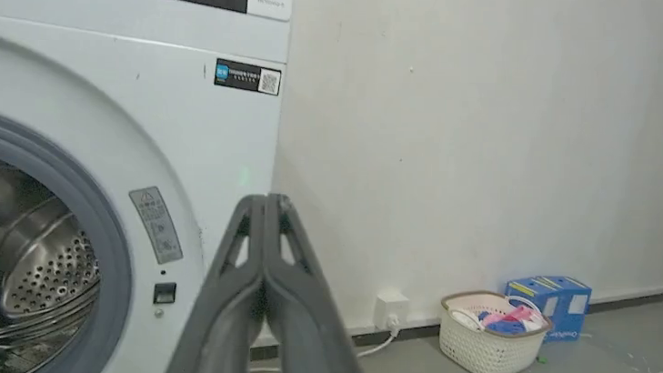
Q1. What's the additional depth of point (417,59) compared with point (185,5)? Say it as you would aloud.
A1. seventy-eight centimetres

Q2. Straight-line distance, point (413,286) to point (399,237)? Say it as you would aloud.
A2. seventeen centimetres

Q3. At what distance from the camera does point (557,269) appear? Say it as you would aloud.
A3. one hundred sixty-three centimetres

Q4. Point (399,237): less than 220 centimetres from camera?
A4. yes

Q5. Point (387,2) is how far from point (335,224)? Say it as you would aloud.
A5. fifty-six centimetres

Q6. Quick one: depth of point (335,224)? Say it as you would aloud.
A6. one hundred fifteen centimetres

